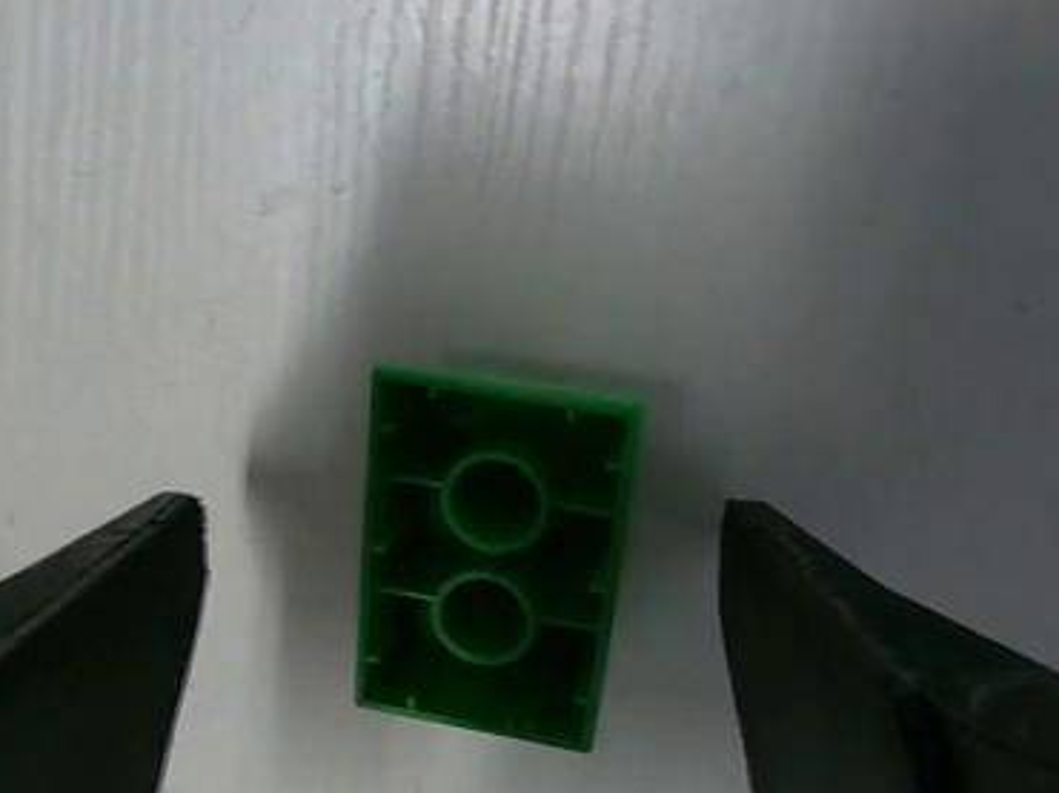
Determine whether the green brick is narrower than 2 in.
Yep
Camera distance of the green brick, in inches? Number only.
5.5
